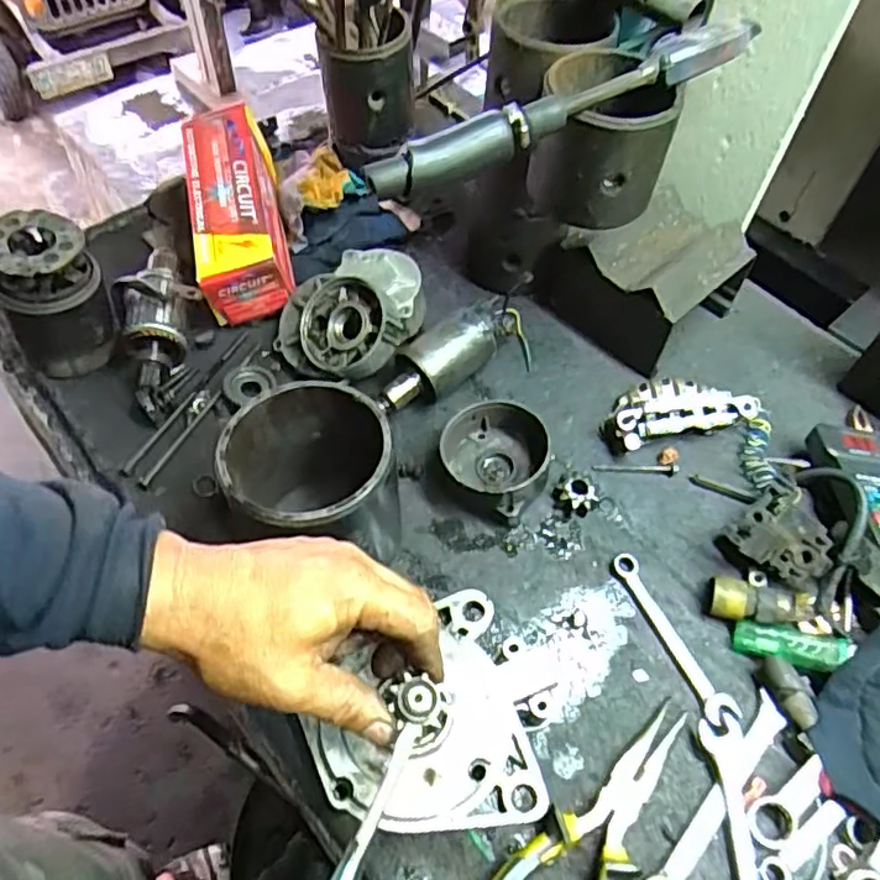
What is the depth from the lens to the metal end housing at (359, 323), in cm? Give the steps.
Opposite edges: (280, 314), (425, 314)
True size across the view ≈ 12.3 cm
Size in pixels = 425 − 280 = 145 px
Focal length ≈ 700 px
Distance = focal length × true size / size in pixels = 700 × 12.3 / 145 = 59.4 cm
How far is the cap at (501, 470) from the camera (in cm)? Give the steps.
Opposite edges: (508, 401), (508, 525)
True size across the view ≈ 9.5 cm
Size in pixels = 525 − 401 = 124 px
Distance = focal length × true size / size in pixels = 700 × 9.5 / 124 = 53.6 cm
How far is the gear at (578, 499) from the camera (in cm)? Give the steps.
Opposite edges: (552, 496), (598, 496)
True size across the view ≈ 3.4 cm
Size in pixels = 598 − 552 = 46 px
Distance = focal length × true size / size in pixels = 700 × 3.4 / 46 = 51.7 cm
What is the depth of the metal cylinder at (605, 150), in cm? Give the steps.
Opposite edges: (626, 53), (571, 227)
True size across the view ≈ 12.3 cm
Size in pixels = √((626 − 571)² + (227 − 53)²) = 182 px
Distance = focal length × true size / size in pixels = 700 × 12.3 / 182 = 47.3 cm
